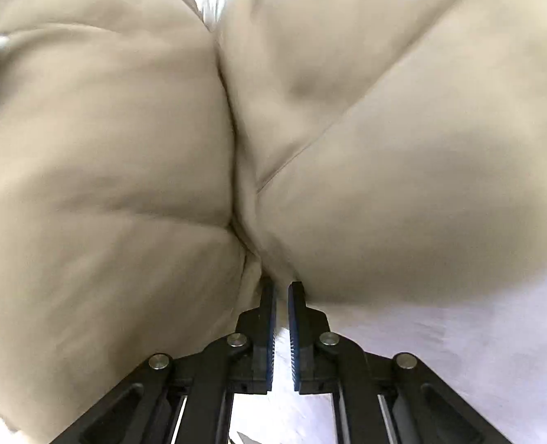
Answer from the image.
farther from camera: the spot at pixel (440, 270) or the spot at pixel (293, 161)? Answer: spot at pixel (293, 161)
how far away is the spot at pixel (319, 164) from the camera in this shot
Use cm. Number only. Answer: 9.8
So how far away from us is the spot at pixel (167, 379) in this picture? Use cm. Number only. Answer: 5.7
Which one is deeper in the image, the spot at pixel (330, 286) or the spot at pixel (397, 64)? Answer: spot at pixel (330, 286)
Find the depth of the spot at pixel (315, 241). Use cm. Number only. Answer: 10.7
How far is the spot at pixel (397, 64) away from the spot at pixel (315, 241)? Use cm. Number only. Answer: 7.9
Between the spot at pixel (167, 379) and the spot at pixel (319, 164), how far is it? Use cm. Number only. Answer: 9.3
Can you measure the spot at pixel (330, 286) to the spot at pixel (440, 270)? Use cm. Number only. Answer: 5.0
